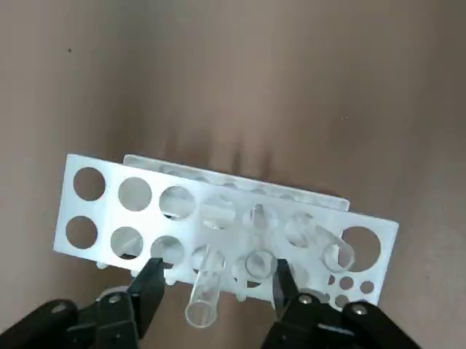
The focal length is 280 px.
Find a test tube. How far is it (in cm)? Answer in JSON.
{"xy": [201, 309], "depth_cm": 14.4}
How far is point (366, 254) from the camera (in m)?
0.281
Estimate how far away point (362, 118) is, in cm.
26.9
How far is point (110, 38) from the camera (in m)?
0.275
